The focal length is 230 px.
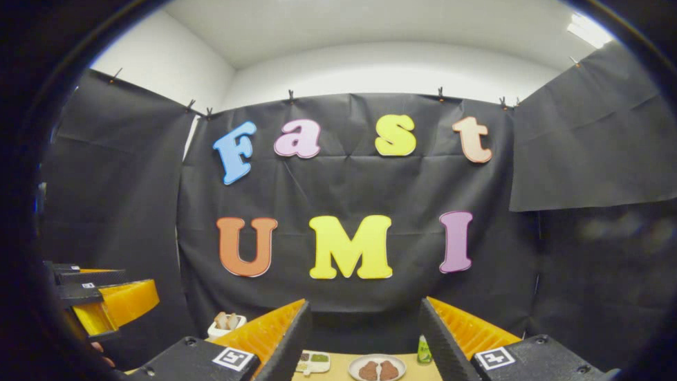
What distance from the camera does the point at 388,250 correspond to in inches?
35.63

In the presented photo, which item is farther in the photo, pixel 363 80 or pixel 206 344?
pixel 363 80

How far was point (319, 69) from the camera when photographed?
142.9 cm

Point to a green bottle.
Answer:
(425, 351)

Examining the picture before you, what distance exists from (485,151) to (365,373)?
4.109ft

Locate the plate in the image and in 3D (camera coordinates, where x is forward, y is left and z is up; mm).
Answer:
(376,369), at (528, -113, -709)

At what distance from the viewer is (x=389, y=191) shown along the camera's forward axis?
0.976 metres

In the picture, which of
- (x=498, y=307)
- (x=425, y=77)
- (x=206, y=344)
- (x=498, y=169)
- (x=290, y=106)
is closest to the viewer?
(x=206, y=344)

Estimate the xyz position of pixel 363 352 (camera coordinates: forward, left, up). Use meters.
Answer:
(0.773, -0.093, -0.850)

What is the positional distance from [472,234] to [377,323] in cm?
63.6

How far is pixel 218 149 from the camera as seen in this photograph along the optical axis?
100.9 cm

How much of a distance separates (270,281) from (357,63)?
1681mm

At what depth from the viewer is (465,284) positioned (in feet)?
2.629

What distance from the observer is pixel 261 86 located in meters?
1.449

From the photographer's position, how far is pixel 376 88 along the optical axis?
1302 millimetres

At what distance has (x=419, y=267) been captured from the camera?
33.71 inches

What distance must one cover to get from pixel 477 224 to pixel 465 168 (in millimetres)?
314

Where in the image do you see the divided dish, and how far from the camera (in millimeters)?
(314, 361), 599 millimeters

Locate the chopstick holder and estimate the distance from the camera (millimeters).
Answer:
[226,323], 597 millimeters

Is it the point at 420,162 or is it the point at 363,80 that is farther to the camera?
the point at 363,80

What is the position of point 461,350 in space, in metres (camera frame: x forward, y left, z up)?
(0.059, -0.051, -0.076)
